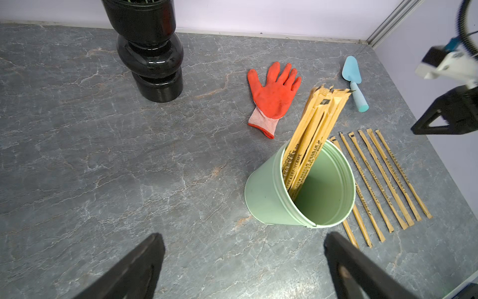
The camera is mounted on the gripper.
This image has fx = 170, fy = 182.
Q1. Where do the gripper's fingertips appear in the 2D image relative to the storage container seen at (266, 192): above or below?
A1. below

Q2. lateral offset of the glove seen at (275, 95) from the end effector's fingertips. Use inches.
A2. right 3.5 in

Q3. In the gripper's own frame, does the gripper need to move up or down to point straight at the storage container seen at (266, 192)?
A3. down

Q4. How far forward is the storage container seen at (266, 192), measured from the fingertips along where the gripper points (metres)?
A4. 0.114 m

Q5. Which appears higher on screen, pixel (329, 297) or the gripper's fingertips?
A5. the gripper's fingertips

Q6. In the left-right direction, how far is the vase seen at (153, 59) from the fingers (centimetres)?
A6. left 14.3 cm

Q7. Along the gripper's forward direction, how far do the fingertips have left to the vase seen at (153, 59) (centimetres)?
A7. 24.1 cm

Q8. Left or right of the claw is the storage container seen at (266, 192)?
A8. right

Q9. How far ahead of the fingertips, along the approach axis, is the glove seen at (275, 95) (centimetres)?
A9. 37.2 cm

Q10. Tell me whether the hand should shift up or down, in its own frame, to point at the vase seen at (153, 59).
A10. up

